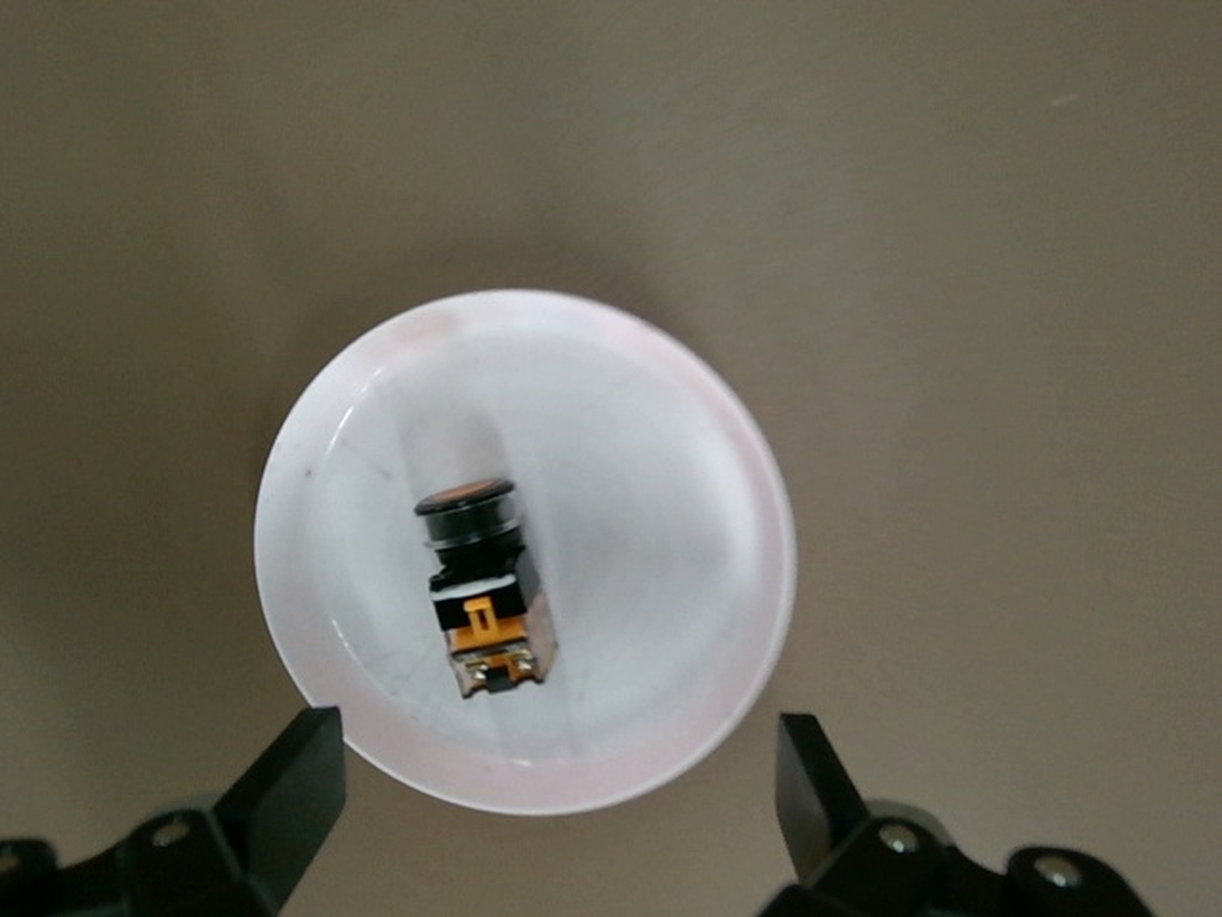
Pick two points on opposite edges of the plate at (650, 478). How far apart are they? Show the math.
True span ≈ 18.6 cm
Edges: (333, 360), (716, 743)
Apparent span = √((716 - 333)² + (743 - 360)²) = 542 px
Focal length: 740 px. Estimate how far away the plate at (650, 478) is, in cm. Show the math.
Depth = focal length × true span / apparent span = 740 × 18.6 / 542 = 25.4 cm
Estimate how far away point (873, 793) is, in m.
0.28
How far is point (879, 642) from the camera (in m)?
0.27
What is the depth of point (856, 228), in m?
0.25
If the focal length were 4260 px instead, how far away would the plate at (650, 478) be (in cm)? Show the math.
Depth = focal length × true span / apparent span = 4260 × 18.6 / 542 = 146.2 cm
